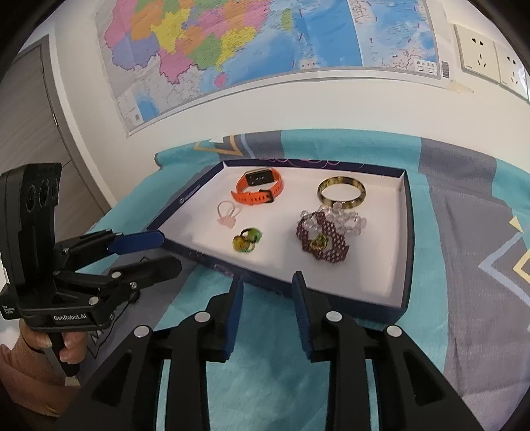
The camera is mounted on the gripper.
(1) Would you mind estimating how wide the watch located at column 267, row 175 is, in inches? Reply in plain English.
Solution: The breadth of the watch located at column 267, row 175 is about 2.7 inches.
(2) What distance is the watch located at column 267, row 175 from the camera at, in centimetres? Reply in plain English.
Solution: The camera is separated from the watch located at column 267, row 175 by 29.0 centimetres.
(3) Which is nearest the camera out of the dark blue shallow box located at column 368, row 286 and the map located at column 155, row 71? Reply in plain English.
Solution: Comparing the dark blue shallow box located at column 368, row 286 with the map located at column 155, row 71, the nearer to the camera is the dark blue shallow box.
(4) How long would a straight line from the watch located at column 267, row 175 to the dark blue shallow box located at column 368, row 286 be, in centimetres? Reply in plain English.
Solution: distance from the watch located at column 267, row 175 to the dark blue shallow box located at column 368, row 286 is roughly 20.6 centimetres
